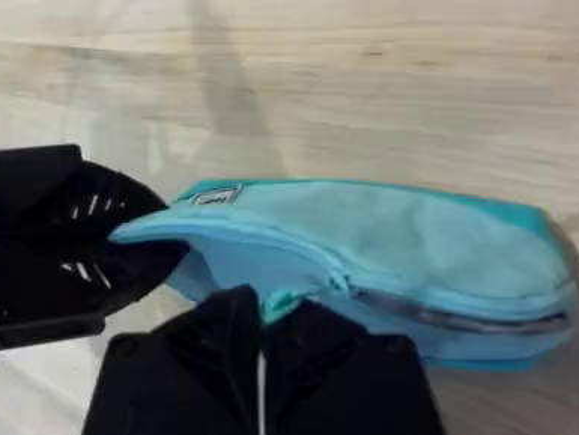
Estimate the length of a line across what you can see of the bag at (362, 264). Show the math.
Actual size ≈ 19.9 cm
Edge pixels: (120, 226), (575, 299)
Apparent size = √((575 − 120)² + (299 − 226)²) = 461 px
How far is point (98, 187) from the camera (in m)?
0.268
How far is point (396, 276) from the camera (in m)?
0.209
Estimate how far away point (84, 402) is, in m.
0.434
